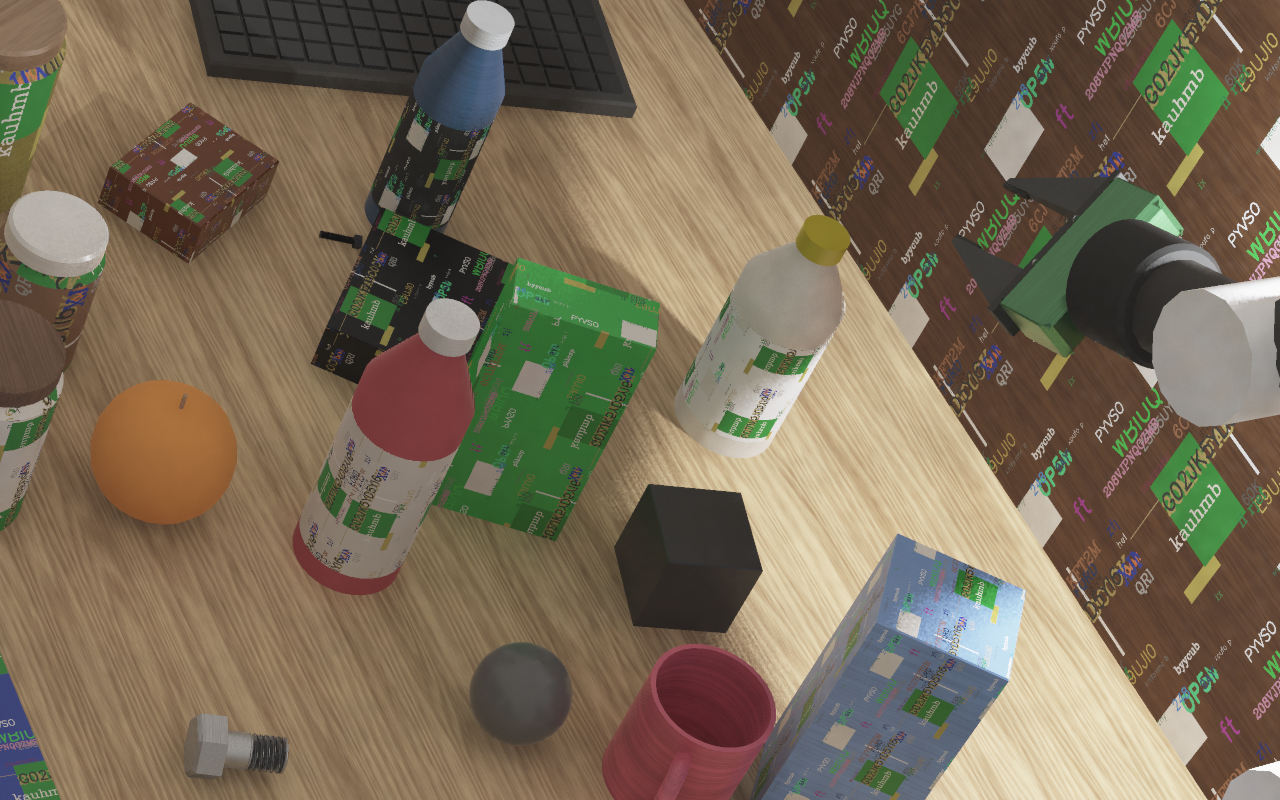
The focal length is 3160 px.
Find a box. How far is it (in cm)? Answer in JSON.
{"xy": [546, 396], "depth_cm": 177.4}
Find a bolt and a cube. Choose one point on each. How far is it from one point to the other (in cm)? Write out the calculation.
Bolt: at (230, 749), depth ≈ 163.6 cm
Cube: at (687, 558), depth ≈ 180.0 cm
Difference across the image ≈ 25.6 cm
Depth difference = 180.0 − 163.6 = 16.4 cm
Total distance = √(difference across the image² + depth difference²) = √(25.6² + 16.4²) = 30.4 cm
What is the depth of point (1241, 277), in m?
1.833
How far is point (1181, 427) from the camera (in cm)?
188.9
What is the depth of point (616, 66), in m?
2.165
